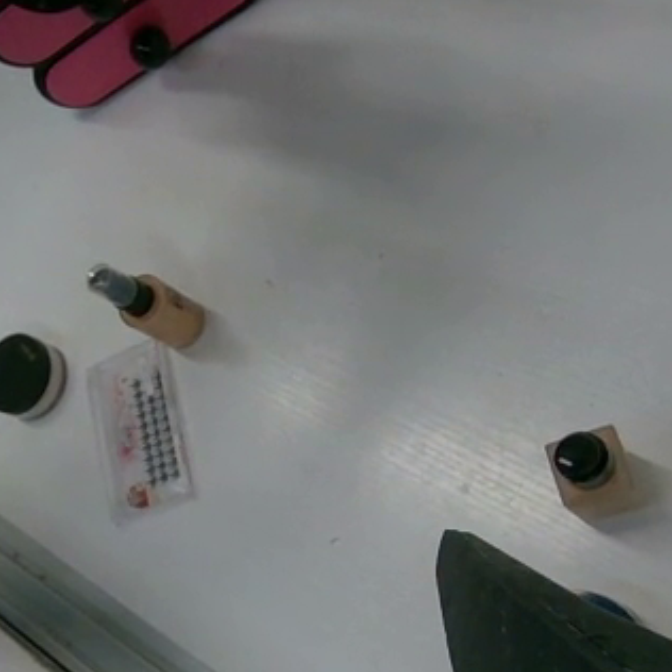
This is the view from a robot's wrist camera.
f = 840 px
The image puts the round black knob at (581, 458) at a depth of 35.2 centimeters.
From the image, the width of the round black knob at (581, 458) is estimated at 2.3 centimeters.
